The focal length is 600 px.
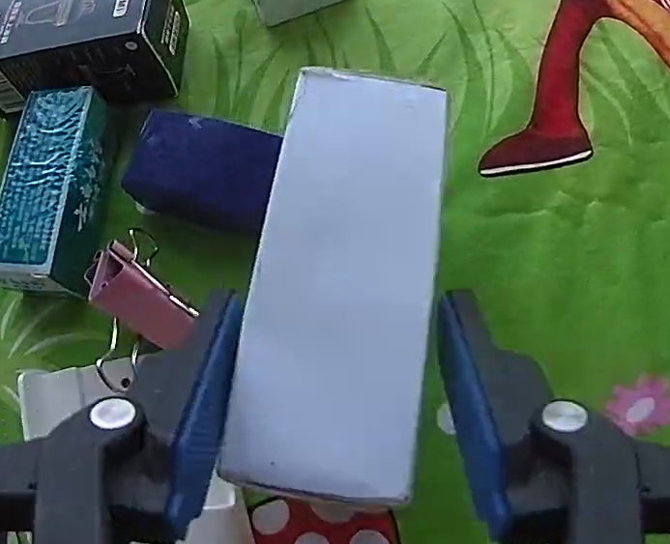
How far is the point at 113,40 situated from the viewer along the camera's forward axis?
0.583 feet

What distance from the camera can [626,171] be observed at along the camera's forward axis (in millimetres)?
180

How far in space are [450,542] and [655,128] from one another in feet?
0.49

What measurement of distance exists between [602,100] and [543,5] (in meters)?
0.05

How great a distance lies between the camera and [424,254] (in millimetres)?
111

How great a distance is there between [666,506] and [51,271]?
6.55 inches

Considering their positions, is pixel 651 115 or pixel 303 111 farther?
pixel 651 115

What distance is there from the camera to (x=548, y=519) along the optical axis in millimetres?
72

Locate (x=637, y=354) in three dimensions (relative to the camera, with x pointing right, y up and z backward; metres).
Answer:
(0.089, -0.028, -0.161)

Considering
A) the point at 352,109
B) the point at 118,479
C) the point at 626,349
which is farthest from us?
the point at 626,349

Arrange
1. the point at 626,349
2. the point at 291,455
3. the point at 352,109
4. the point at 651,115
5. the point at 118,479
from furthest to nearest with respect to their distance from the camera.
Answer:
the point at 651,115 → the point at 626,349 → the point at 352,109 → the point at 291,455 → the point at 118,479

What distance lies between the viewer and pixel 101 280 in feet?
0.53

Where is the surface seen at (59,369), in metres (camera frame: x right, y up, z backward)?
(-0.091, -0.036, -0.184)

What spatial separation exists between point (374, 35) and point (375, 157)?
115mm

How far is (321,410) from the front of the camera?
0.336 feet

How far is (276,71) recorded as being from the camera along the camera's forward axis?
0.694ft

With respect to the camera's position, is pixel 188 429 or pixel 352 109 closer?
pixel 188 429

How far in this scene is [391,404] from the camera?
10.2cm

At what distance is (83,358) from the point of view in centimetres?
18.4

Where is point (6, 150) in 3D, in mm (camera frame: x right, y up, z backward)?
(-137, 45, -217)

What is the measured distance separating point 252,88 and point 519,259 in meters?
0.11

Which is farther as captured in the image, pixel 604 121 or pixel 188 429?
pixel 604 121
